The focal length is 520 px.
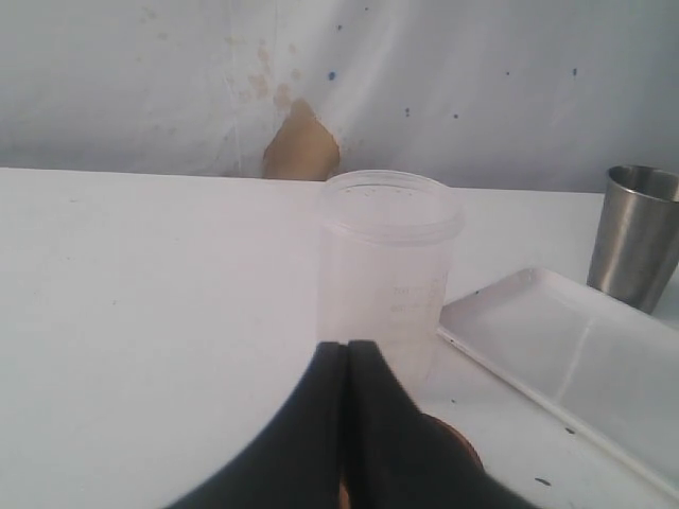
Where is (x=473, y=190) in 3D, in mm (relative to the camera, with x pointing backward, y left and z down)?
(-733, -190, -57)

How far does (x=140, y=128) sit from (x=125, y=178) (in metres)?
0.078

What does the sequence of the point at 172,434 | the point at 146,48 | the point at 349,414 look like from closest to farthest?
the point at 349,414 < the point at 172,434 < the point at 146,48

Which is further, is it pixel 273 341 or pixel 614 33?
pixel 614 33

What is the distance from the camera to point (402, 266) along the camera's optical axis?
324 millimetres

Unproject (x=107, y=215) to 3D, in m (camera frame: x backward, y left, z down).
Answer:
(-0.589, 0.258, -0.017)

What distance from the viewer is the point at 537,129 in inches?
29.53

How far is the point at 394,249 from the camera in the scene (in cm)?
31.7

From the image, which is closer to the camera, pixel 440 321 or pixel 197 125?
pixel 440 321

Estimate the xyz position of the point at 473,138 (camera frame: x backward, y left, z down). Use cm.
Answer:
(-75.1, -19.5, -13.3)

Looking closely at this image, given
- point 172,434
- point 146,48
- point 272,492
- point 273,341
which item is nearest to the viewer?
point 272,492

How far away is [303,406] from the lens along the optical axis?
0.086 metres

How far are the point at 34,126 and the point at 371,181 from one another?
1.826 ft

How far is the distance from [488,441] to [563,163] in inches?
21.68

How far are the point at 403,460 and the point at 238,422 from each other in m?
0.299

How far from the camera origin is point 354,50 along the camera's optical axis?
683mm

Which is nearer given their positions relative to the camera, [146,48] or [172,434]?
[172,434]

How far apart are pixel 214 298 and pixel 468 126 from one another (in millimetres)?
454

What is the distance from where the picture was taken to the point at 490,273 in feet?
1.757

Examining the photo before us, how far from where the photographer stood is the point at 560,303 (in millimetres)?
490

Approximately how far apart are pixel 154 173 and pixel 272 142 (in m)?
0.176

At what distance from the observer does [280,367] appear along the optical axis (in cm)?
39.3

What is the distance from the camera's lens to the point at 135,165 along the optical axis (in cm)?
74.3
